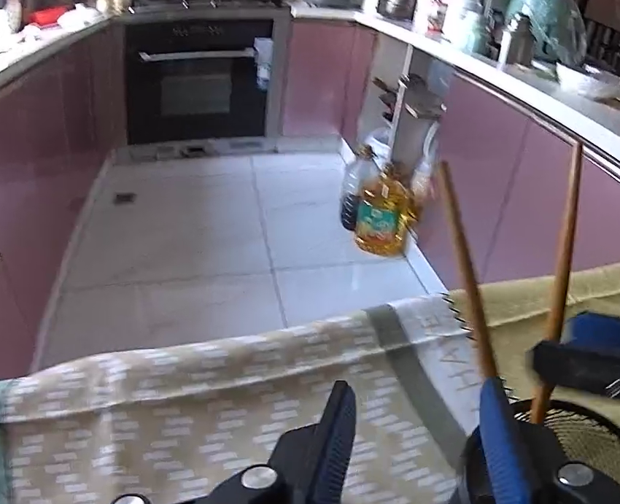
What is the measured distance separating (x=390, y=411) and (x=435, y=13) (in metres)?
1.736

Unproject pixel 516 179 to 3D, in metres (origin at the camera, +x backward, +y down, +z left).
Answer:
(-0.949, -0.175, -0.469)

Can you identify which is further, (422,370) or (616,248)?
(616,248)

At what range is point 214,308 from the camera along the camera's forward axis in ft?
4.571

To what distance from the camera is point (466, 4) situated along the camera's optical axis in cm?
142.6

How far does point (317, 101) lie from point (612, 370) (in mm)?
2287

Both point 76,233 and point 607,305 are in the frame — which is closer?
point 607,305

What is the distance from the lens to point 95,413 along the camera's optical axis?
239mm

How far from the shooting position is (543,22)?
125.4 cm

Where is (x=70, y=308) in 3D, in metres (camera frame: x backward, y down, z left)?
(-1.338, 0.170, 0.812)

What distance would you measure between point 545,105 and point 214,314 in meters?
1.079

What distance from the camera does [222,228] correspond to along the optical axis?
5.754ft

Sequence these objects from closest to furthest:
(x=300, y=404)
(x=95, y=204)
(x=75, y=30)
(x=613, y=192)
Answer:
(x=300, y=404) < (x=613, y=192) < (x=75, y=30) < (x=95, y=204)

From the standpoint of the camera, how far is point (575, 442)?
157 millimetres

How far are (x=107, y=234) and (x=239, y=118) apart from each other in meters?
0.920

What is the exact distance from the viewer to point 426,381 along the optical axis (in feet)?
0.935

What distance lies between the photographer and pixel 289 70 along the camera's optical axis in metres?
2.121

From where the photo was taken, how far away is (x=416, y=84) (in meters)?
1.545

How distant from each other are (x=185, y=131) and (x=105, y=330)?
4.084ft

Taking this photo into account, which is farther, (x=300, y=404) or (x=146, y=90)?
(x=146, y=90)

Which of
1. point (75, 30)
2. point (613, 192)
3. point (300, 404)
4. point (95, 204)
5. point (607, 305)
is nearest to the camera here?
point (300, 404)

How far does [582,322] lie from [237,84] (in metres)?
2.193

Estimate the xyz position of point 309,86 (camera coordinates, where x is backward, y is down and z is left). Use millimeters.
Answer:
(-2196, -840, 30)
